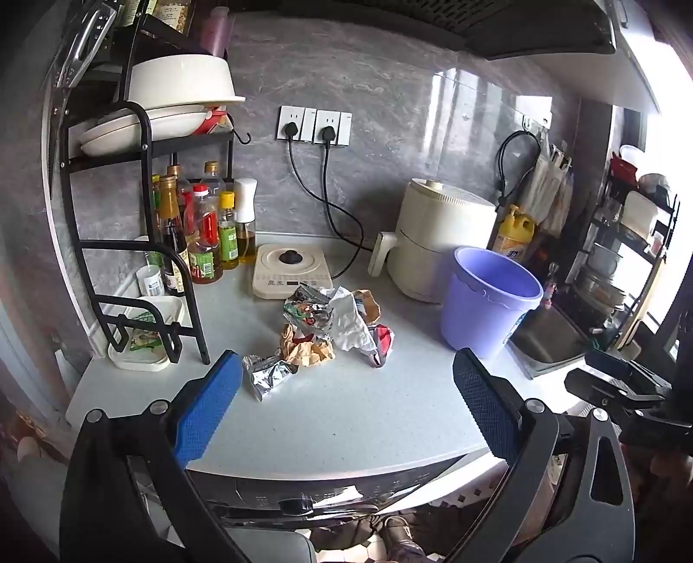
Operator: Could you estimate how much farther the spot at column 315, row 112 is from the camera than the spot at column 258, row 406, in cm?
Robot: The distance from the camera to the spot at column 315, row 112 minus the distance to the spot at column 258, row 406 comes out to 21.1 centimetres.
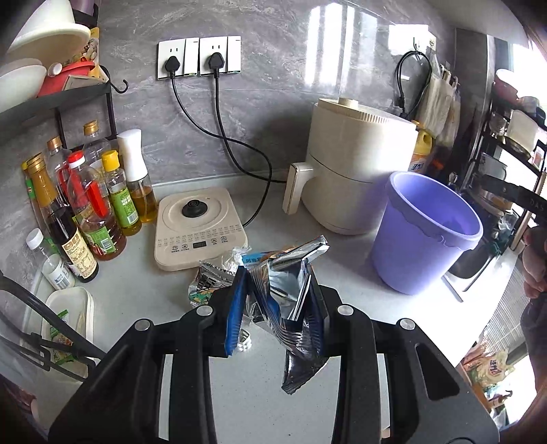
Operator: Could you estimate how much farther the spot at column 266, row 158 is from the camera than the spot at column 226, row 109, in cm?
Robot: The distance from the camera to the spot at column 266, row 158 minus the distance to the spot at column 226, row 109 comes out to 9.7 centimetres.
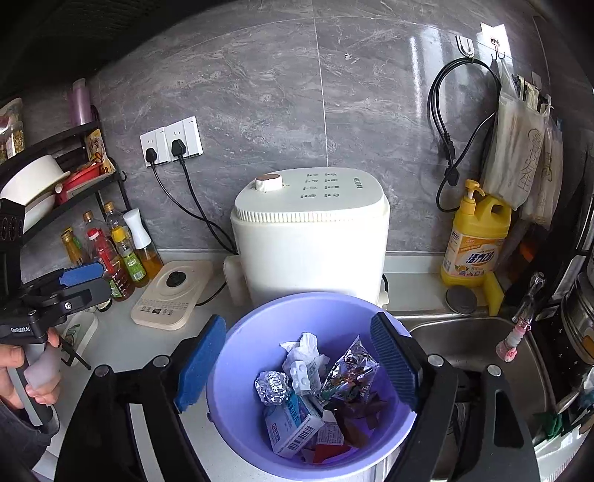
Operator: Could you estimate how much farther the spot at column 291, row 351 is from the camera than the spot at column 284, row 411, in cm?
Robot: The distance from the camera to the spot at column 291, row 351 minus the distance to the spot at column 284, row 411 comes out to 5.4 centimetres.
